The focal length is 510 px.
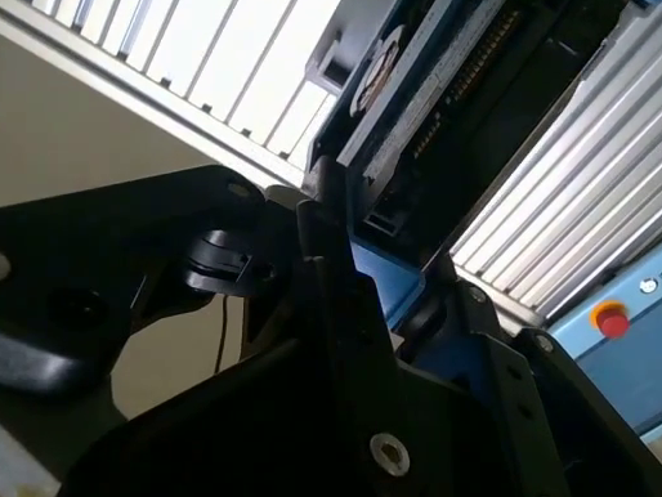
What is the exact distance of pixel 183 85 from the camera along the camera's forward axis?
17.63 inches

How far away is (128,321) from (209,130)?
0.420 meters

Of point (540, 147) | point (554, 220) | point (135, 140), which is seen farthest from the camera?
point (135, 140)

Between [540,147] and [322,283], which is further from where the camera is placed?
[540,147]

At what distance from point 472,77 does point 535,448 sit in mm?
86

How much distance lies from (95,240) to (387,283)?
0.076m

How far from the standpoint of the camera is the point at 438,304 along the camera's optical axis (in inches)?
5.01

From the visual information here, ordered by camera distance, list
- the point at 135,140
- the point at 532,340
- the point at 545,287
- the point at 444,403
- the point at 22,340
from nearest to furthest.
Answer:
the point at 22,340
the point at 444,403
the point at 532,340
the point at 545,287
the point at 135,140

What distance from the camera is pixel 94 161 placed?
136.1cm

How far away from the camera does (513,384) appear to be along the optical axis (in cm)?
8.9

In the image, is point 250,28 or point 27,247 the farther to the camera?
point 250,28

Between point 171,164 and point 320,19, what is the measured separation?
102.2 centimetres

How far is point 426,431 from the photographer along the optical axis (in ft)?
0.260

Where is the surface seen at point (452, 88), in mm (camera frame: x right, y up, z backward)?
(30, 40, -124)

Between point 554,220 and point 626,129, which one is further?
point 554,220

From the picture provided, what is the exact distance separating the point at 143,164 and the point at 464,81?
135.2cm

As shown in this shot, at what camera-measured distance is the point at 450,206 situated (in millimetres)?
132

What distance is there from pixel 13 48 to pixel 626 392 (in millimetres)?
1416

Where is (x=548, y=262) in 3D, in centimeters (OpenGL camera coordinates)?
(22.7, -1.4, -52.1)

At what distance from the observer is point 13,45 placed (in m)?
1.212

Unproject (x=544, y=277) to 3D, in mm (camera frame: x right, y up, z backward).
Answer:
(226, -31, -530)

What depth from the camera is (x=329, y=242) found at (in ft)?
0.347

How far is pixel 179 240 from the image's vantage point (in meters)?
0.096
